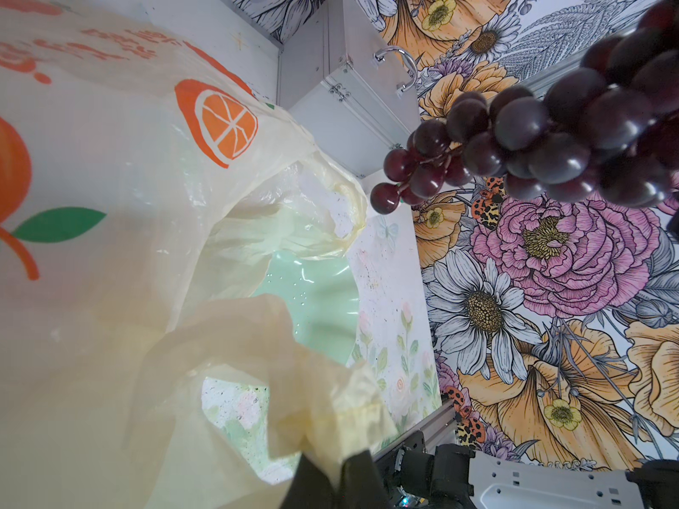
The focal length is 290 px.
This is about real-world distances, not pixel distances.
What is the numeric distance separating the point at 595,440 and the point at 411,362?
0.40 m

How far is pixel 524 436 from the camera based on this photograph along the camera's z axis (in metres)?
0.71

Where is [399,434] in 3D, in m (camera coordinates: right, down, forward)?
(0.118, 0.335, 0.581)

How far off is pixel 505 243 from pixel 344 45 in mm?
624

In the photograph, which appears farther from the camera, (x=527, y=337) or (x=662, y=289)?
(x=527, y=337)

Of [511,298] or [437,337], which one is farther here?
[437,337]

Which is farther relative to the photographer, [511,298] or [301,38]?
[511,298]

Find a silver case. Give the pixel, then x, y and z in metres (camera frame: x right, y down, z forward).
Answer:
[336,110], at (-0.005, -0.226, 0.473)

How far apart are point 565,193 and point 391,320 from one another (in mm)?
549

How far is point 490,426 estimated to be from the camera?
75.4 cm

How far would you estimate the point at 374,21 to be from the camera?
0.55 meters

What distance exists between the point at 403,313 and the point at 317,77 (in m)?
0.51

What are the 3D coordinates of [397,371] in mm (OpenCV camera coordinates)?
(125, 236, 629)

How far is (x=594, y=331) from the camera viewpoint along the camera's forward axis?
0.64 metres

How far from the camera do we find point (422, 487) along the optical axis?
0.49 metres

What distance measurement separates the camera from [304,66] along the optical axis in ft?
1.54

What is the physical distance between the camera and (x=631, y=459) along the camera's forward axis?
1.948 feet

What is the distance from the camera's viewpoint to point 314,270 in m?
0.41
